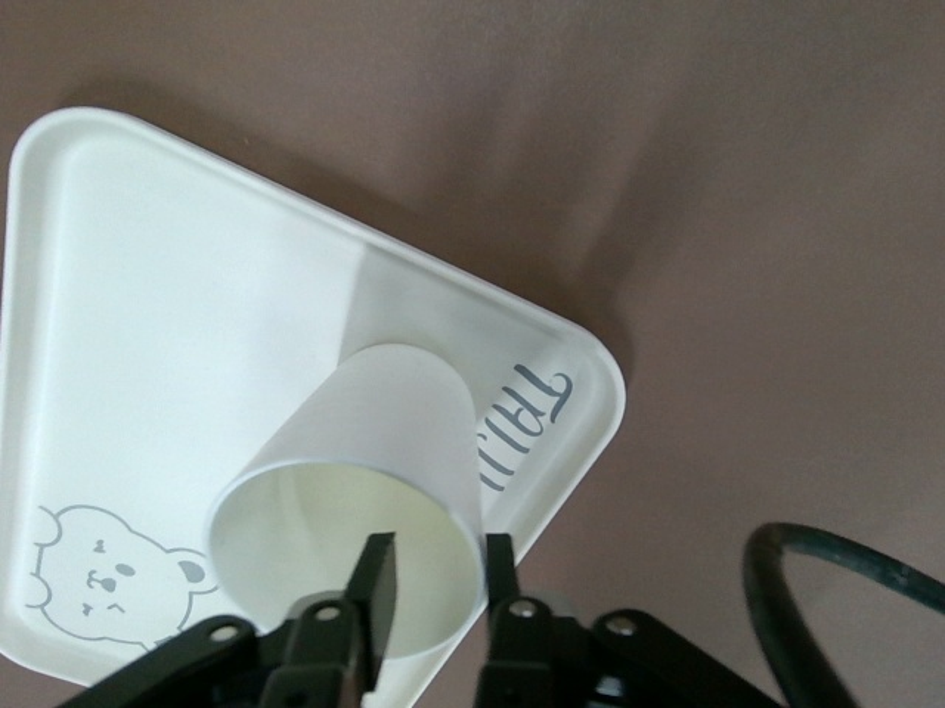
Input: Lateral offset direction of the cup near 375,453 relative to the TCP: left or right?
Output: Left
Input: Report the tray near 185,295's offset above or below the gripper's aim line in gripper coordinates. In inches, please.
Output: 3.0 in up
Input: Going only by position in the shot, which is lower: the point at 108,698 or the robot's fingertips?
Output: The point at 108,698
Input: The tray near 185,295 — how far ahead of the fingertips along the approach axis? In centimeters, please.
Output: ~5.8 cm
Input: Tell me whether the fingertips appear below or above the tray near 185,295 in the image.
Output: Below
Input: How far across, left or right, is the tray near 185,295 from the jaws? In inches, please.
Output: 3.8 in to the left
